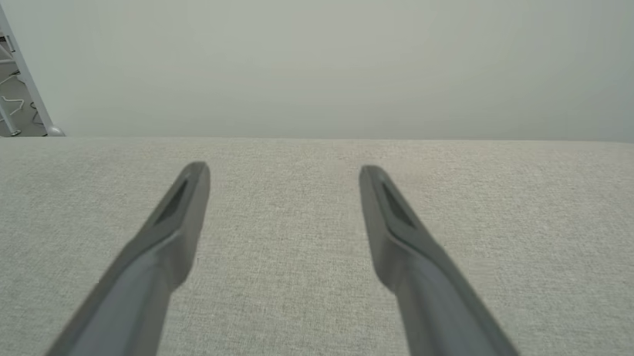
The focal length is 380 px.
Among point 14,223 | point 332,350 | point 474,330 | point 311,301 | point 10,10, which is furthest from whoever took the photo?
point 10,10

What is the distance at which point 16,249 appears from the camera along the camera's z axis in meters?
0.307

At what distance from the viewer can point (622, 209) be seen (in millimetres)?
349

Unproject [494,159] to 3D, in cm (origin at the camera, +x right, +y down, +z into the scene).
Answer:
(18.4, -2.1, 42.3)

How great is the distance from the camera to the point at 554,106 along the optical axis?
618 millimetres

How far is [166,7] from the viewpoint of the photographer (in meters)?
0.593

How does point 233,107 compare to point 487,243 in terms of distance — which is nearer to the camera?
point 487,243

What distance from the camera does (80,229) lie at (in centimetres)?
32.6

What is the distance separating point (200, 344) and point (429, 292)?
211 millimetres

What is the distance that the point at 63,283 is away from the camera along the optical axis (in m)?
0.278

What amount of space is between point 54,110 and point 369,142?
2.343 ft

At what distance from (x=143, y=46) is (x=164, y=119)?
152mm

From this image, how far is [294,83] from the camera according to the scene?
64.7cm

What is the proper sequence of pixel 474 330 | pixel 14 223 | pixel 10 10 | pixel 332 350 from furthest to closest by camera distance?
pixel 10 10 > pixel 14 223 > pixel 332 350 > pixel 474 330

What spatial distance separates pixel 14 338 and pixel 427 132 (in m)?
0.609

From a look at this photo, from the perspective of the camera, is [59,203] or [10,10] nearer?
[59,203]

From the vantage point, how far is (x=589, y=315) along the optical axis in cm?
26.2

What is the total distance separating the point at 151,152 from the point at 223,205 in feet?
0.526

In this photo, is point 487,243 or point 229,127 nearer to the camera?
point 487,243

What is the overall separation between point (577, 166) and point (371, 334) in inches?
11.80

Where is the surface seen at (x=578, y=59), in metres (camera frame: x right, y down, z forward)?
(0.376, -0.172, 0.572)

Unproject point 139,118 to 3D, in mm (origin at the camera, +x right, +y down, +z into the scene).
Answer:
(-367, -122, 738)

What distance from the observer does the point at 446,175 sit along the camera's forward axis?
1.289 ft
